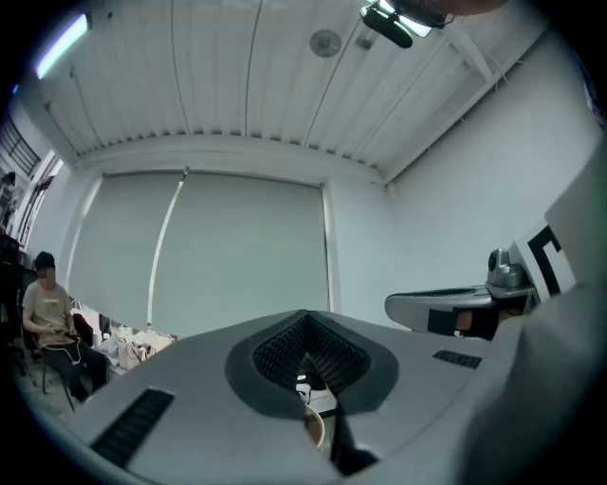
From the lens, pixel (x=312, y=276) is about 1.42 m away.
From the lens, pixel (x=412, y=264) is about 1.64 m away.
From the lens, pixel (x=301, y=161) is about 1.59 m away.
